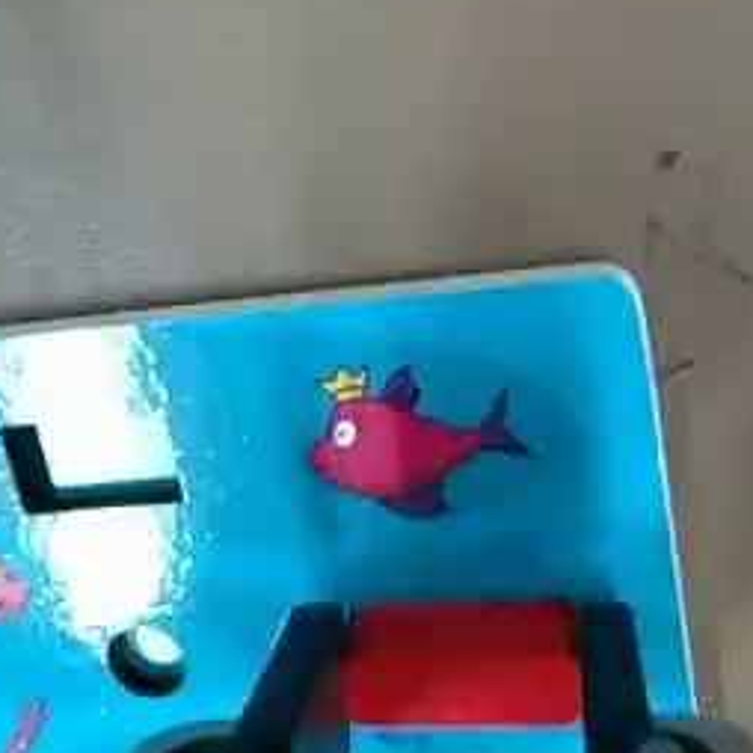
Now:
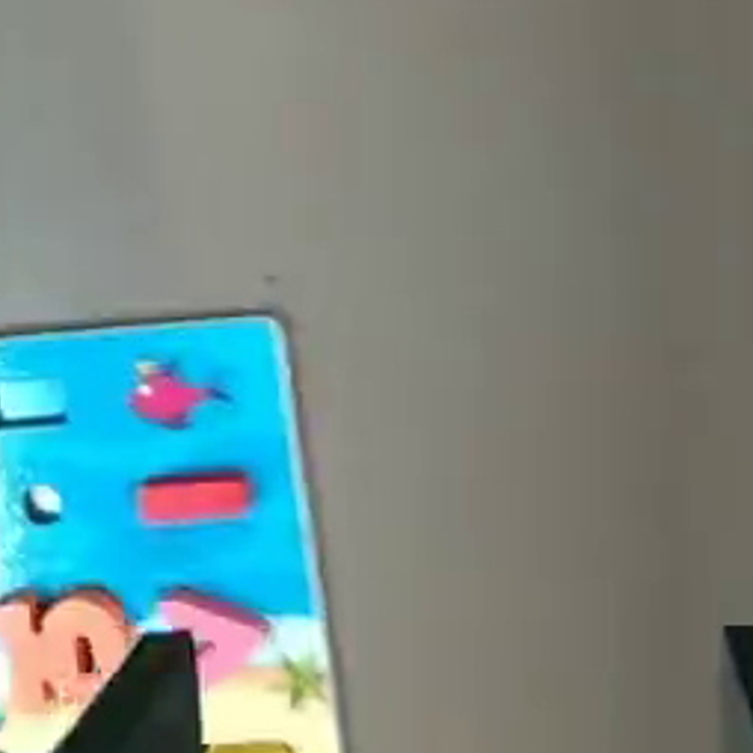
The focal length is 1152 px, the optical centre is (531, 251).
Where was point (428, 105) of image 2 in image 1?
out of view
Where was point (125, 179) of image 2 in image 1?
out of view
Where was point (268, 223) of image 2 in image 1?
[614, 48]
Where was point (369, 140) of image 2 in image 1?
out of view
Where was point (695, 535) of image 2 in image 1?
out of view
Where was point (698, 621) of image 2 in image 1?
out of view
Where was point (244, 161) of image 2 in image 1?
out of view
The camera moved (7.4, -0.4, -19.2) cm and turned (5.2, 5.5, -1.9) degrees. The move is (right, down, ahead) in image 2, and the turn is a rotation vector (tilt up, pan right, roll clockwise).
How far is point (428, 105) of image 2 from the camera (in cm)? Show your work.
Same point in image 1: out of view, so can't triangulate
Estimated depth ≈ 33.0 cm
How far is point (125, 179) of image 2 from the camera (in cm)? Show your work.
Same point in image 1: out of view, so can't triangulate
Estimated depth ≈ 33.6 cm
